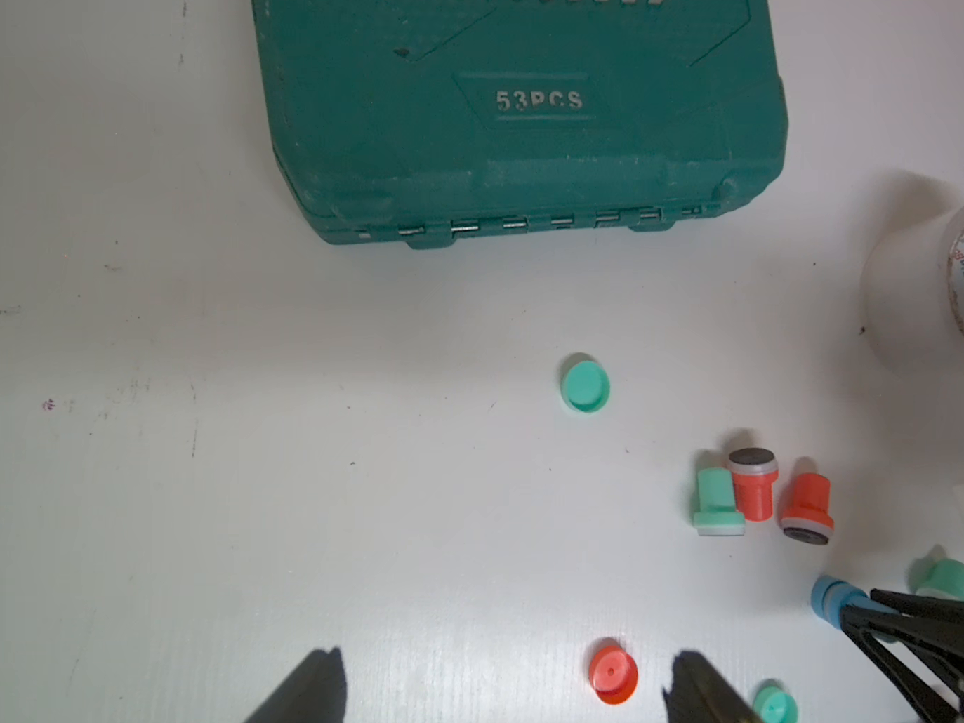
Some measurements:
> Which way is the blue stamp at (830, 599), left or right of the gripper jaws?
right
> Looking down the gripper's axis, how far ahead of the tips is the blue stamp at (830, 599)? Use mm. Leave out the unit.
142
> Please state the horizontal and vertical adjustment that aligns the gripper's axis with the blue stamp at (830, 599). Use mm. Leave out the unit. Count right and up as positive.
195, -136
